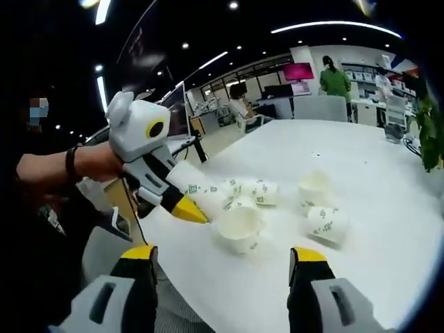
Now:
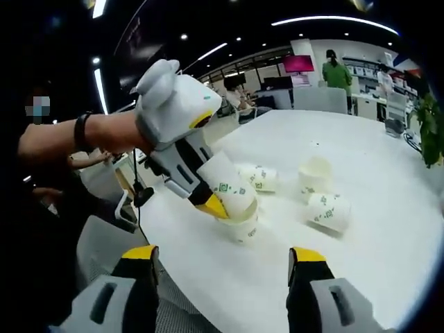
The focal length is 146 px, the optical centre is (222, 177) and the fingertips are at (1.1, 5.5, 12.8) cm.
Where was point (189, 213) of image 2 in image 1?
[185, 224]
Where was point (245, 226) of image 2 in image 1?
[246, 240]
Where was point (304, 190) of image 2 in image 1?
[304, 203]
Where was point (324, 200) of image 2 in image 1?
[323, 214]
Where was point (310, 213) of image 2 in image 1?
[310, 226]
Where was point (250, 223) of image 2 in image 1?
[252, 236]
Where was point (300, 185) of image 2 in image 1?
[301, 198]
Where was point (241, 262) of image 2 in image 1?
[242, 274]
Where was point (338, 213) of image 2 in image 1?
[337, 225]
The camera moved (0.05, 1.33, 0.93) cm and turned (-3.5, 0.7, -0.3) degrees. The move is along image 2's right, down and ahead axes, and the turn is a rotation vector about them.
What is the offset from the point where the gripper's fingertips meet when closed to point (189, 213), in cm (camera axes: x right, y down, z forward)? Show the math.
Same point in image 1: (185, 224)
Lens distortion: small
With the camera's turn undone = (185, 224) rotated by (3.5, -0.7, 0.3) degrees = (184, 214)
Shift in x = 184 - 189 = -5 px, too small to triangulate
Depth: about 37.1 cm
Right of the camera: about -8.7 cm
Down from the camera: about 9.4 cm
From the fingertips = (right, down, depth) - fingertips = (-8.7, 9.4, 37.1) - (1.1, 5.5, 12.8) = (-9.8, 3.9, 24.3) cm
Between the fingers? no
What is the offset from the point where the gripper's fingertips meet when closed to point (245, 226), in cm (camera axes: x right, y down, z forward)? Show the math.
Same point in image 1: (246, 240)
Lens distortion: small
With the camera's turn undone = (246, 240) rotated by (3.5, -0.7, 0.3) degrees = (243, 230)
Shift in y = 230 - 226 = 4 px, too small to triangulate
Depth: about 21.4 cm
Right of the camera: about 3.5 cm
Down from the camera: about 7.5 cm
From the fingertips = (right, down, depth) - fingertips = (3.5, 7.5, 21.4) - (1.1, 5.5, 12.8) = (2.4, 2.0, 8.6) cm
Between the fingers? no
